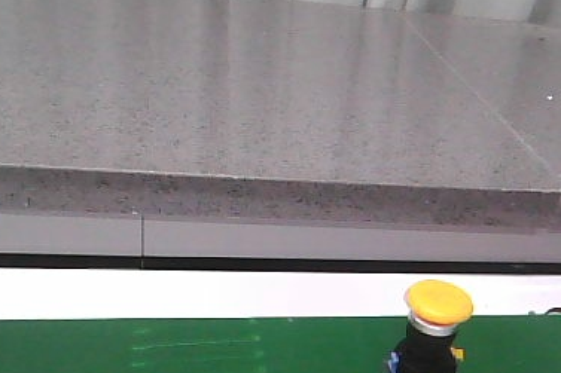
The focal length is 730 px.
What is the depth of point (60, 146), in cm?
60.7
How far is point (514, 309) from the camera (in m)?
0.66
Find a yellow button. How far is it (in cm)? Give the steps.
Pixel: (438, 302)
Edges: (405, 294), (471, 311)
Span in pixels = √((471 - 405)² + (311 - 294)²) = 68 px
True span ≈ 3.6 cm
Distance = focal length · true span / span in pixels = 730 · 3.6 / 68 = 38.6 cm
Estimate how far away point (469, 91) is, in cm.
87.2
